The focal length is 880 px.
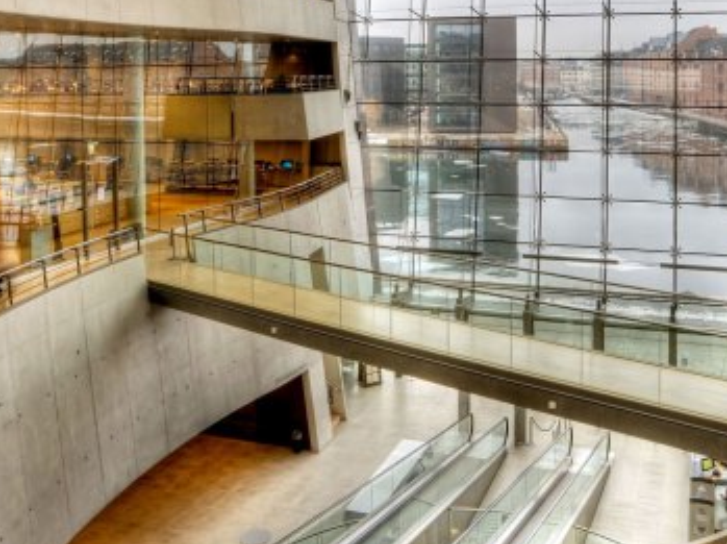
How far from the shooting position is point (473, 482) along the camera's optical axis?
51.4ft

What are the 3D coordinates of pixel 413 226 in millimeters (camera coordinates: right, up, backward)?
(1379, 1255, -23854)

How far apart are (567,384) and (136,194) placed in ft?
32.6

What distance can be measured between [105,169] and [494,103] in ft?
34.0

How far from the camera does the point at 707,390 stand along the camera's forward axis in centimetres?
975

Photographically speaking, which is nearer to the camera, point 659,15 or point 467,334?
point 467,334

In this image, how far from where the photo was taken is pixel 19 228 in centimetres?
1404

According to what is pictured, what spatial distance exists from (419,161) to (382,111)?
1780 mm

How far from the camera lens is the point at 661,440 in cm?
975

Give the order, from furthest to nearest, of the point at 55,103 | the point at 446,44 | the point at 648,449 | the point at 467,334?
the point at 446,44
the point at 648,449
the point at 55,103
the point at 467,334

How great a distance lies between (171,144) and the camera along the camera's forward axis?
744 inches

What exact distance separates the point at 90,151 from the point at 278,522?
7.46m

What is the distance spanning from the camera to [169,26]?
1546 cm

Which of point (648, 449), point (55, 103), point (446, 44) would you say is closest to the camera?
point (55, 103)

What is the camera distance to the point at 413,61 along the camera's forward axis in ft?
76.5

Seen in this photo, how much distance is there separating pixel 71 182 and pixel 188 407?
4382 millimetres

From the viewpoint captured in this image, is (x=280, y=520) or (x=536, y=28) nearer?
(x=280, y=520)

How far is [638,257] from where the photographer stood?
21.2 meters

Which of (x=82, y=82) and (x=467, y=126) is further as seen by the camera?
(x=467, y=126)

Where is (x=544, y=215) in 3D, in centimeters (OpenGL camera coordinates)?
(461, 143, -2206)

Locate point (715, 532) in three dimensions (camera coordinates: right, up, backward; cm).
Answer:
(597, -441, -1471)

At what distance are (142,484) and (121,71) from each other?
7749 millimetres

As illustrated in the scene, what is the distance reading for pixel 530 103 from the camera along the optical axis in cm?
2201
